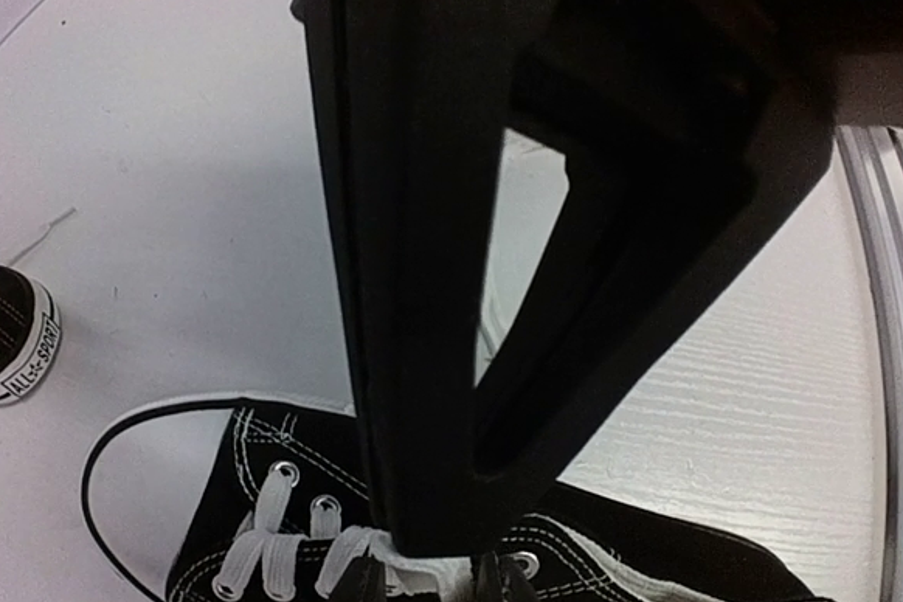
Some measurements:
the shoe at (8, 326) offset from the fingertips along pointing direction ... 8.7 cm.
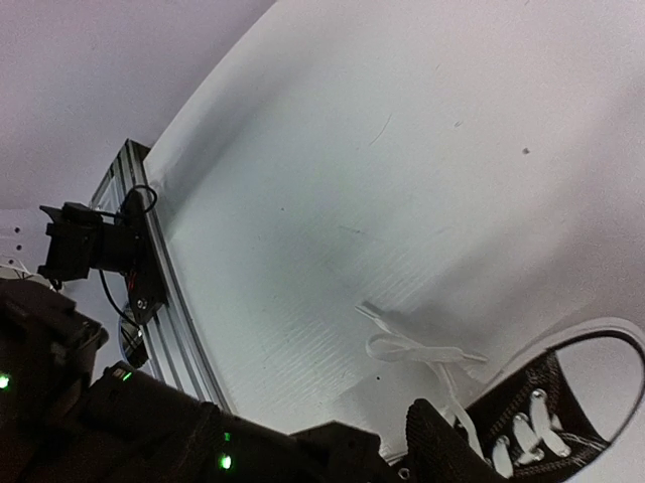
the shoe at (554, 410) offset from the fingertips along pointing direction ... 2.6 cm.
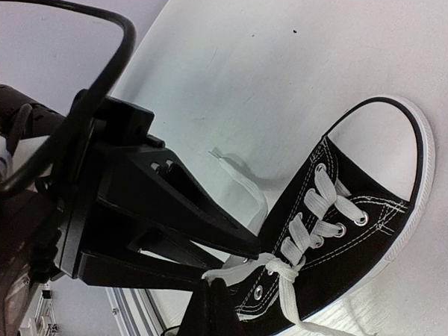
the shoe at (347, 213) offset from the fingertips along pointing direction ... 4.3 cm.
